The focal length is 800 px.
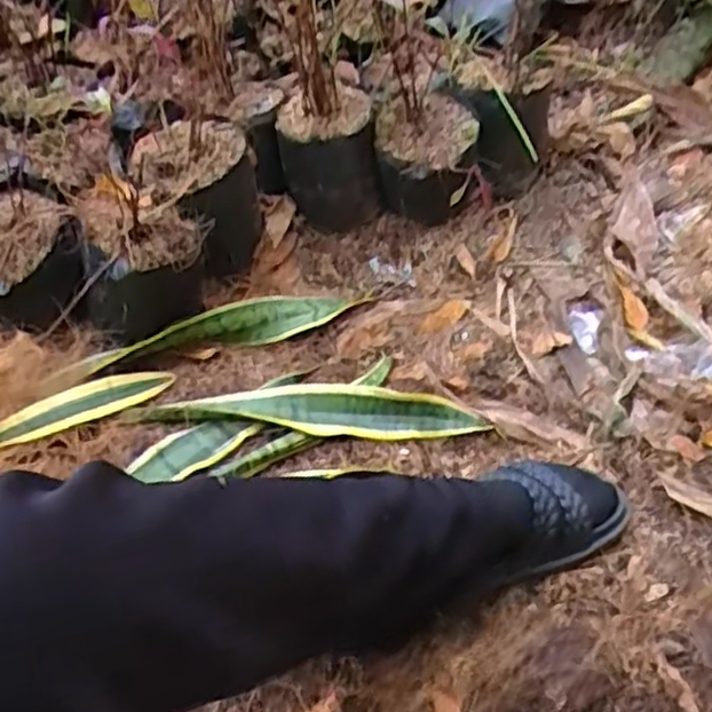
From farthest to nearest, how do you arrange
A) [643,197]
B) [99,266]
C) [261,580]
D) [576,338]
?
[643,197] → [576,338] → [99,266] → [261,580]

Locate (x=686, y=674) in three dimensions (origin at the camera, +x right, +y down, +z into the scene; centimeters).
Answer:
(23.6, 22.8, 56.6)

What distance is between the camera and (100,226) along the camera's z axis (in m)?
0.734

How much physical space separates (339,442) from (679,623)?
315 millimetres

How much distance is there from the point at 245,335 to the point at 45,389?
193mm

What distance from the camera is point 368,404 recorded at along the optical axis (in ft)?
2.419

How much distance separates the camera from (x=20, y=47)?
0.884 metres

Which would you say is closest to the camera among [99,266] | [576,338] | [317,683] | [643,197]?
[317,683]

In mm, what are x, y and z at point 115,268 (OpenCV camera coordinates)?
(-216, -78, 724)

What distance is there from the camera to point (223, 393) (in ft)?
2.527

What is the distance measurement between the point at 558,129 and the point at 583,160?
5.6 centimetres

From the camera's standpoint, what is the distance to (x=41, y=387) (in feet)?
2.386

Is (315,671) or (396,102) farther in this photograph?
(396,102)

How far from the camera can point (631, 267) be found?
0.853 m

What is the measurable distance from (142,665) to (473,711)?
0.322 m

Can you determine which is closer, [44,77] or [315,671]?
[315,671]

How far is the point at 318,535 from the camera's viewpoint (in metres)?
0.445

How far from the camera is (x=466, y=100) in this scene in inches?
33.97

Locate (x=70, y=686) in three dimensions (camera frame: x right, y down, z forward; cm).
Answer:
(-11.0, 12.8, 30.2)

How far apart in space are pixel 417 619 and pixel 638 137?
0.621 metres

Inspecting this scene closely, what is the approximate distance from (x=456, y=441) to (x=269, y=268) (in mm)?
274

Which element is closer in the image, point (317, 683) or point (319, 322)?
point (317, 683)

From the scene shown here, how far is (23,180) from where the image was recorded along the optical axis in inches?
30.24
